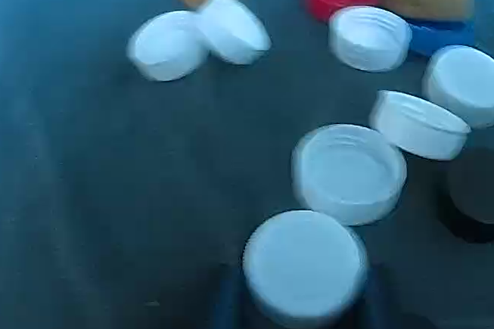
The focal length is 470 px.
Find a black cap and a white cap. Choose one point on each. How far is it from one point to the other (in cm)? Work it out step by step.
Black cap: at (484, 192), depth ≈ 14.0 cm
White cap: at (304, 265), depth ≈ 11.7 cm
Offset in the image plane ≈ 6.1 cm
Depth offset = 14.0 − 11.7 = 2.3 cm
Distance = √(offset in the image plane² + depth offset²) = √(6.1² + 2.3²) = 6.5 cm
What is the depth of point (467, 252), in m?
0.136
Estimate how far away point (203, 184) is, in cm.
15.0
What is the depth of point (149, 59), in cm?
17.9
